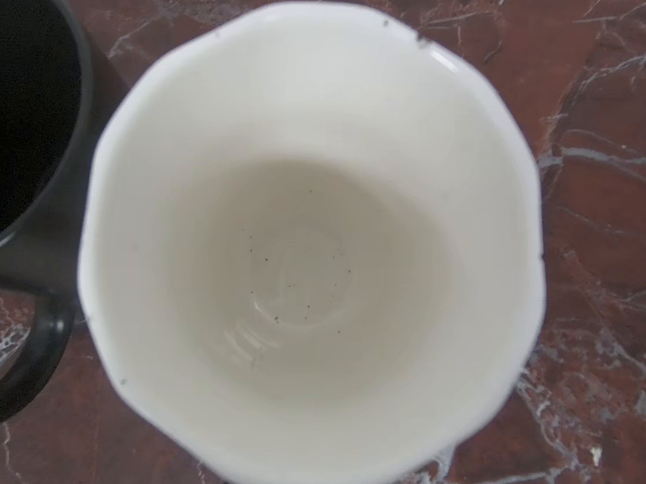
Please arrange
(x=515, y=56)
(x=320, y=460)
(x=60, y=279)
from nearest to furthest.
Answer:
(x=320, y=460) → (x=60, y=279) → (x=515, y=56)

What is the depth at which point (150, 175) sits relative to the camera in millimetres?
77

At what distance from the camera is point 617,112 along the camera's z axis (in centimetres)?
20.6

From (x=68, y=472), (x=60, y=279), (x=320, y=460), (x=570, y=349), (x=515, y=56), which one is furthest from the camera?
(x=515, y=56)

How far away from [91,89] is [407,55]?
7.4 cm

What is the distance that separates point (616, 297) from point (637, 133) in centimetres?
7.8

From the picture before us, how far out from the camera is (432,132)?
0.08m

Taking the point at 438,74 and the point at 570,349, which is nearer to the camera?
the point at 438,74

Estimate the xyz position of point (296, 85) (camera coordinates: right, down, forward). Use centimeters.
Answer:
(-0.6, -3.2, 8.6)

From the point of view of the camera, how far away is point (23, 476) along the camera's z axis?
15.9 centimetres

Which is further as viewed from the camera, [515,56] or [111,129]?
[515,56]

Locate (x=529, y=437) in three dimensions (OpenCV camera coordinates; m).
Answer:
(0.085, 0.076, 0.175)

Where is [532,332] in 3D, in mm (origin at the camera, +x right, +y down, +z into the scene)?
(34, 14, 68)

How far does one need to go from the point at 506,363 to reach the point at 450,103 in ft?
0.15

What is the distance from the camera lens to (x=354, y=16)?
7.6 cm

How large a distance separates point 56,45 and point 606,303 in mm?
233

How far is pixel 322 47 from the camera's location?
80 mm

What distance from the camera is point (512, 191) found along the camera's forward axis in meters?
0.07

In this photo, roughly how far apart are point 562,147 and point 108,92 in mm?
201

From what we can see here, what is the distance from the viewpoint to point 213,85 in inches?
3.10

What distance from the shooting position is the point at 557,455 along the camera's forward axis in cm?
17.4
